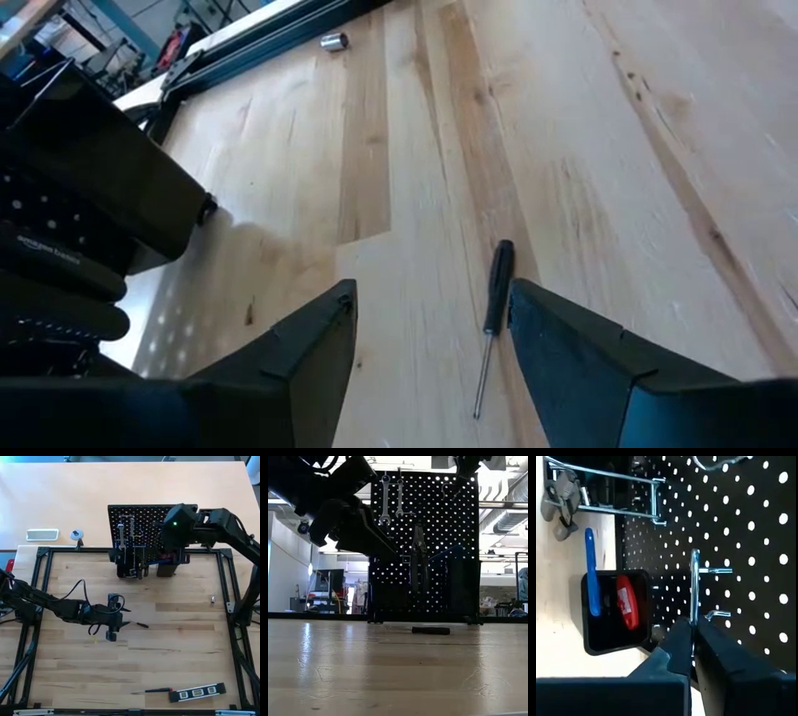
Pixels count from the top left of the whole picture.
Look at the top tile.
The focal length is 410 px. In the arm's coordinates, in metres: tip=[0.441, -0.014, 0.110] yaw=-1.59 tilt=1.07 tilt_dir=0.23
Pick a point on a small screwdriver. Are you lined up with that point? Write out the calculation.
Small screwdriver: pixel (494, 315)
Going straight down, the gripper lands at: (524, 401)
Error right in the image ≈ -0.006 m
Error up in the image ≈ 0.043 m
Image right, in the arm's axes = (cos(yaw), sin(yaw)) = (cos(-1.59), sin(-1.59)) = (-0.019, -1.000)
Image up, in the arm's axes = (-sin(yaw), cos(yaw)) = (1.000, -0.019)
Move = error right * image right + error up * image up = -0.006 * (-0.019, -1.000) + 0.043 * (1.000, -0.019) = (0.043, 0.005) m
Goal = tip + move = (0.441, -0.014) + (0.043, 0.005) = (0.484, -0.009) m
Distance to move = sqrt(0.043^2 + 0.005^2) = 0.043 m
Lined up (within 0.02 m)? 0.043 >= 0.02, so no
